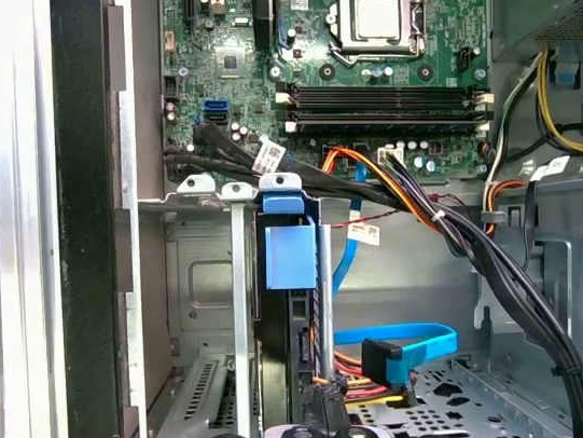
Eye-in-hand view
The depth of the surface at (432, 104) is 32 cm.
In this image, the depth of the surface at (206, 437) is roughly 20 cm.
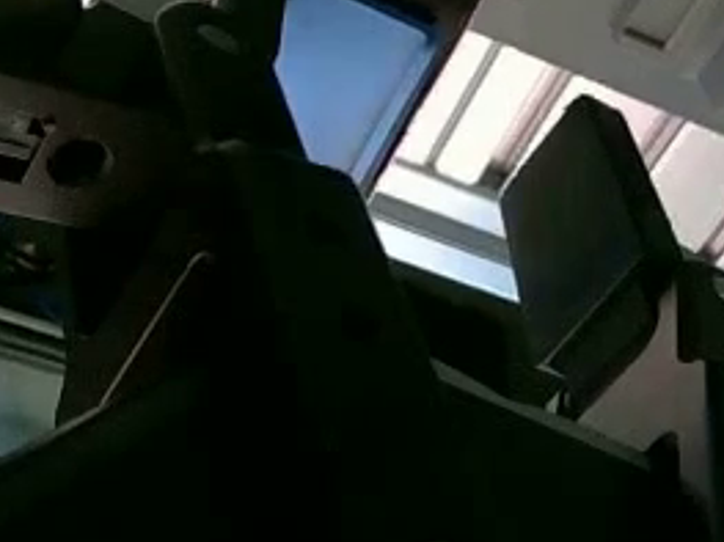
The depth of the surface at (20, 529) is 7 cm.
In this image, the depth of the surface at (161, 403) is roughly 8 cm.
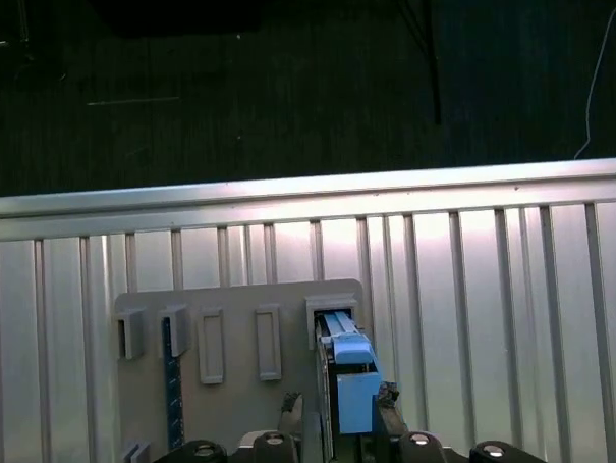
The depth of the surface at (431, 397) is 33 cm.
In this image, the depth of the surface at (516, 130) is roughly 118 cm.
